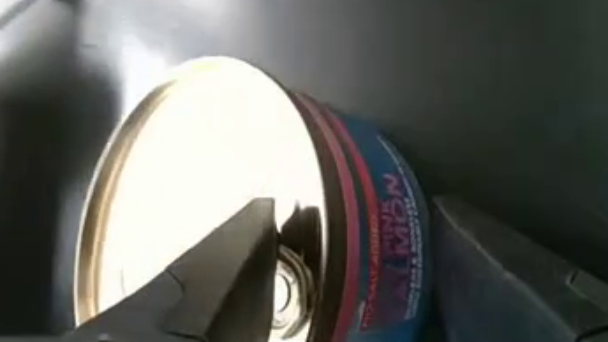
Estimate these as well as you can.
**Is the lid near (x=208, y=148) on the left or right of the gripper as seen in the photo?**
Left.

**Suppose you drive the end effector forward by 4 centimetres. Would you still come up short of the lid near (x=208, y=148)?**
No.

